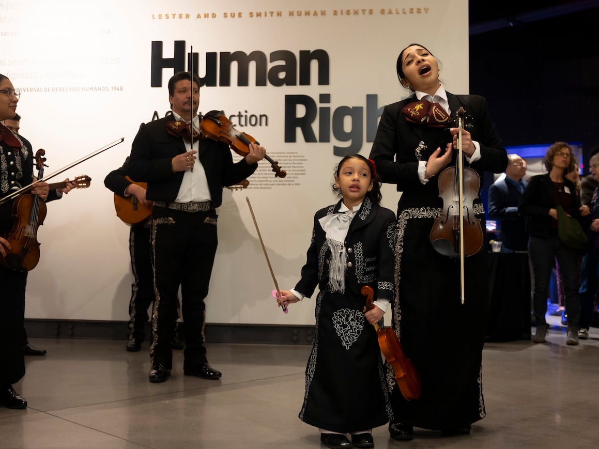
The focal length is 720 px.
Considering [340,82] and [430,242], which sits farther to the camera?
[340,82]

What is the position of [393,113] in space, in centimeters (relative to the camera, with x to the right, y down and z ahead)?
(41, -49, 315)

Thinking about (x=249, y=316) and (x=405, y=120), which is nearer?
(x=405, y=120)

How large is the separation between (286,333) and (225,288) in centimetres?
58

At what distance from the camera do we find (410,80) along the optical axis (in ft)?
10.3

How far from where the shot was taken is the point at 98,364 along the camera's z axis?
4.53 meters

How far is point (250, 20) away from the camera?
18.1ft

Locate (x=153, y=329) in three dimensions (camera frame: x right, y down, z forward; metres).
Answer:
(-0.84, 0.60, 4.11)

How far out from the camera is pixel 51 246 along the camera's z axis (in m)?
5.65

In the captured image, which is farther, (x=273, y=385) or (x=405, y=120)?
(x=273, y=385)

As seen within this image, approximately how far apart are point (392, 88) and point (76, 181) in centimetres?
266

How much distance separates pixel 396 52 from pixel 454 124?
2.55 meters

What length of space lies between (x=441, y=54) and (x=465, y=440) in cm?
325

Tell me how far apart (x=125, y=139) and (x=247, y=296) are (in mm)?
1548

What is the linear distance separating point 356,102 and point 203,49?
127cm

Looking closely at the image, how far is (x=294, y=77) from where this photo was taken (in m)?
5.49

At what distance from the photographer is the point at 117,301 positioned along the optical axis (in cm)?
562

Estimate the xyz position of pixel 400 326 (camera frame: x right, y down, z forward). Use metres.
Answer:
(0.41, 0.42, 3.00)

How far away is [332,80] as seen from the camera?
18.0 ft

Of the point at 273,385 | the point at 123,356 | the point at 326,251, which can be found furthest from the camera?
the point at 123,356

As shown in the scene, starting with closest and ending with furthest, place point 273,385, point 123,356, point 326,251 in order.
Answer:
point 326,251, point 273,385, point 123,356

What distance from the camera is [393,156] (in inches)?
123

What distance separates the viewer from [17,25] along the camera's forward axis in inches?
223
